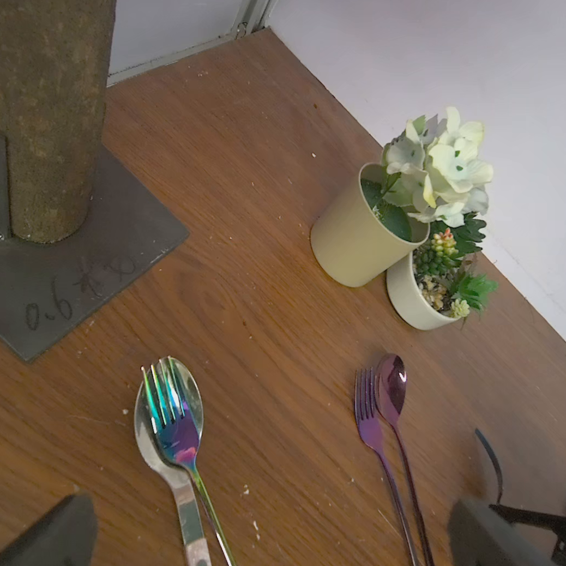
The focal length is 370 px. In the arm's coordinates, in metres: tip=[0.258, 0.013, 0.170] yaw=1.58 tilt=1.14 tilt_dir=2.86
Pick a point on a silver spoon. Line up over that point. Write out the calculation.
Silver spoon: at (149, 455)
Going straight down, the gripper lands at: (125, 531)
Gap right in the image ~ 0.005 m
Gap up in the image ~ 0.036 m
Image right, in the arm's axes = (cos(yaw), sin(yaw)) = (cos(1.58), sin(1.58)) = (-0.009, 1.000)
Image up, in the arm's axes = (-sin(yaw), cos(yaw)) = (-1.000, -0.009)
Move = gap right * image right + gap up * image up = 0.005 * (-0.009, 1.000) + 0.036 * (-1.000, -0.009) = (-0.036, 0.005) m
Target = tip + move = (0.258, 0.013) + (-0.036, 0.005) = (0.222, 0.018) m
Distance to move = sqrt((-0.036)**2 + 0.005**2) = 0.036 m
Lined up already (within 0.02 m)? 0.036 >= 0.02, so no
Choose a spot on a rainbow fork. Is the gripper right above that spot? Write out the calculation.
Rainbow fork: at (170, 427)
Going straight down, the gripper lands at: (125, 531)
Gap right in the image ~ 0.014 m
Gap up in the image ~ 0.051 m
Image right, in the arm's axes = (cos(yaw), sin(yaw)) = (cos(1.58), sin(1.58)) = (-0.009, 1.000)
Image up, in the arm's axes = (-sin(yaw), cos(yaw)) = (-1.000, -0.009)
Move = gap right * image right + gap up * image up = 0.014 * (-0.009, 1.000) + 0.051 * (-1.000, -0.009) = (-0.051, 0.014) m
Target = tip + move = (0.258, 0.013) + (-0.051, 0.014) = (0.207, 0.027) m
Distance to move = sqrt((-0.051)**2 + 0.014**2) = 0.053 m
Lined up (within 0.02 m)? 0.053 >= 0.02, so no
